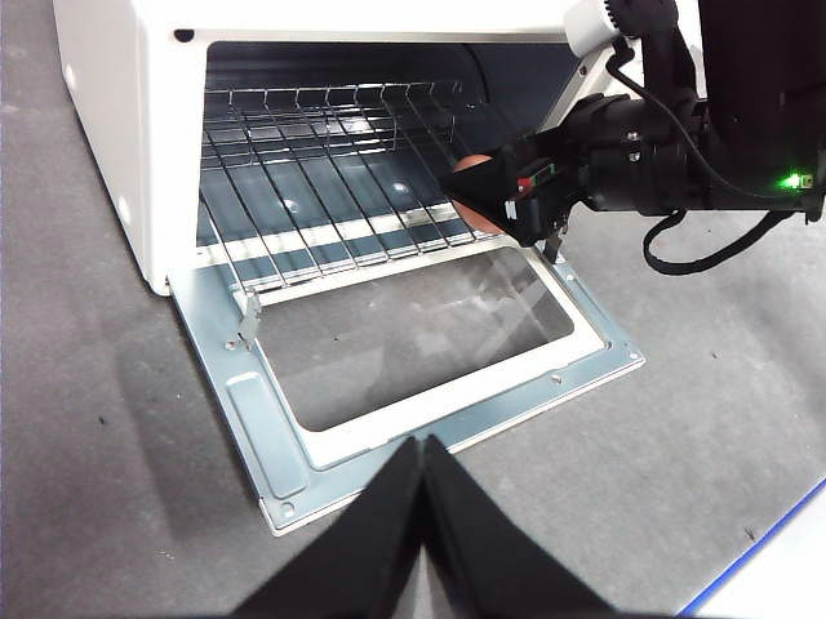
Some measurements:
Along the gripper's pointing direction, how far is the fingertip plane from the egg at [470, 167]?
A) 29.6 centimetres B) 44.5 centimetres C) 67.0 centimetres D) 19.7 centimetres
A
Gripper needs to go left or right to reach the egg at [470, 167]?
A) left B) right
B
